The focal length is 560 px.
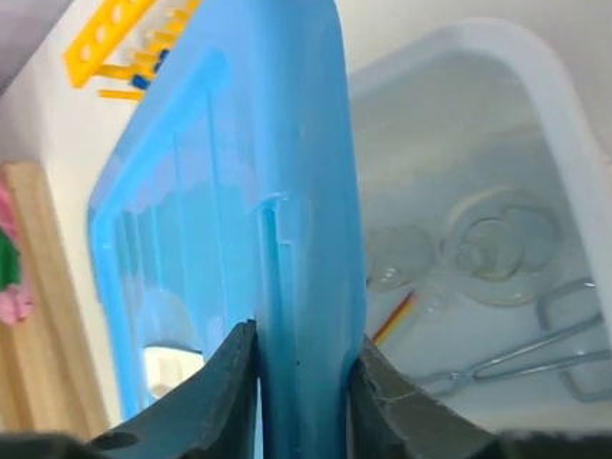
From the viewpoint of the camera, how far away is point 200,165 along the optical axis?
0.694 ft

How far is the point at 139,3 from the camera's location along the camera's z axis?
1.651ft

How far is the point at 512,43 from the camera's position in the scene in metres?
0.214

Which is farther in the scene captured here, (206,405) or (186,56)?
(186,56)

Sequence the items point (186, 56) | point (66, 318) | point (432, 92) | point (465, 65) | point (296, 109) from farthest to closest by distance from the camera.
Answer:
point (66, 318) → point (432, 92) → point (465, 65) → point (186, 56) → point (296, 109)

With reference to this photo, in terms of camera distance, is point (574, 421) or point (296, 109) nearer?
point (296, 109)

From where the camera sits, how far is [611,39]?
35.1 centimetres

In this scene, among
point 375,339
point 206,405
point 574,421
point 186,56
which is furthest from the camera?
point 375,339

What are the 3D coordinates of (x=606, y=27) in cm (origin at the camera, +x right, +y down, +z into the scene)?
(18.7, -12.5, 35.3)

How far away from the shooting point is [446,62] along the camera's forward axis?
0.777ft

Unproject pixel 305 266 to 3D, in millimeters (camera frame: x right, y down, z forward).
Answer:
(0, 8, 118)

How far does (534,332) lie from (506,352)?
0.026m

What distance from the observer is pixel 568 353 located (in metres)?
0.373

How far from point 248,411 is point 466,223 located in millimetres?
351

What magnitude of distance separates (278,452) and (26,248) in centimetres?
75.0

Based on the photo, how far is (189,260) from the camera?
235 mm

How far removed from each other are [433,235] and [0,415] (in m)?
0.776

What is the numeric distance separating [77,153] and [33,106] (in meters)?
0.140

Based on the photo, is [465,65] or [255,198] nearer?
[255,198]

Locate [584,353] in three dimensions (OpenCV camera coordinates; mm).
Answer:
(187, 84, 367)

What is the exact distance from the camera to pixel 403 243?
0.450 meters

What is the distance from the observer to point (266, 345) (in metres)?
0.122

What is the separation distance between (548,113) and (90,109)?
2.125 ft
